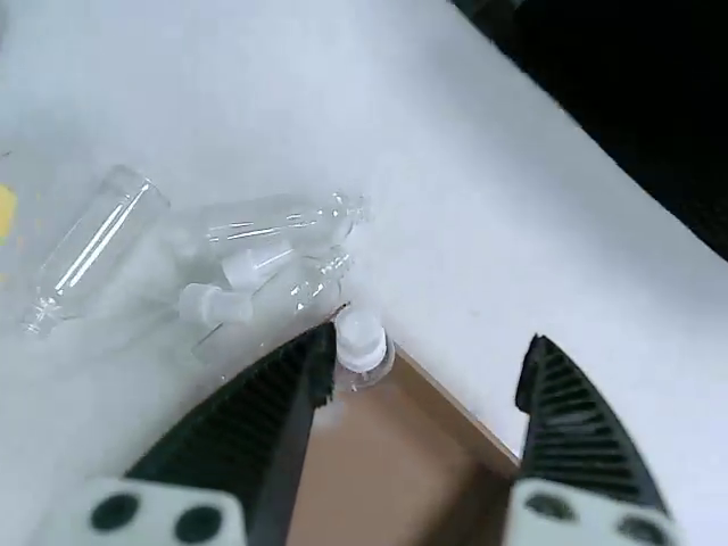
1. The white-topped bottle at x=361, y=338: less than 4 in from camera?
No
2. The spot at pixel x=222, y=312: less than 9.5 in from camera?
No
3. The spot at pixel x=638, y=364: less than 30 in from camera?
Yes
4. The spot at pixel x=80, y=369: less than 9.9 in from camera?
No
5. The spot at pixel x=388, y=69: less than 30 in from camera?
Yes
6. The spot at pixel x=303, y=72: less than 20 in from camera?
Yes
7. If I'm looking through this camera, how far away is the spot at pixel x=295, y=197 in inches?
14.6 in
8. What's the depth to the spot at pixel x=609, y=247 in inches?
15.4 in
